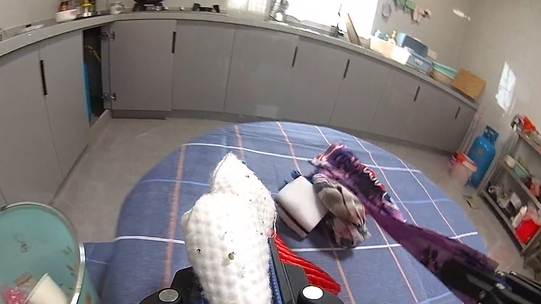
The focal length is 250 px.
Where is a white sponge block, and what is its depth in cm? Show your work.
Position in the image: (301, 206)
Edges: (284, 185), (320, 221)
Size in pixels = √((320 - 284)² + (221 - 185)²) = 51 px
True size ≈ 5.9 cm
Distance from the camera = focal length × true size / size in pixels = 250 × 5.9 / 51 = 28.9 cm
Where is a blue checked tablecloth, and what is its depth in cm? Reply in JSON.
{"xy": [389, 280], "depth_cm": 24.0}
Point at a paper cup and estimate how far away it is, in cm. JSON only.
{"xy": [46, 296], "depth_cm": 25.0}
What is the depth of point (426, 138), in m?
2.106
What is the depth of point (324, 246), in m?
0.274
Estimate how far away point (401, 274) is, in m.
0.249
